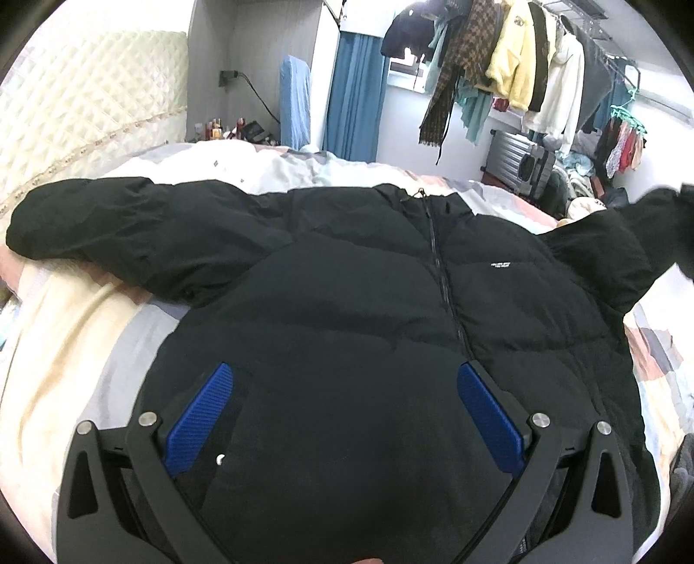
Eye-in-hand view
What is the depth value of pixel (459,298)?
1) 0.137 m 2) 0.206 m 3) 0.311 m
3
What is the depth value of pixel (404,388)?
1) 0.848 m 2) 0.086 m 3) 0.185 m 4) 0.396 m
3
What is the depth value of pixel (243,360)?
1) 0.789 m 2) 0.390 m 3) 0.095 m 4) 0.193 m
4
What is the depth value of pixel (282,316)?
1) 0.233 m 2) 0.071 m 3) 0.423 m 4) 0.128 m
1
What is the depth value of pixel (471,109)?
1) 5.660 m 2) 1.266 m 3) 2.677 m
2
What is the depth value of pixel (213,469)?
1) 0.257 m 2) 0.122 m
2
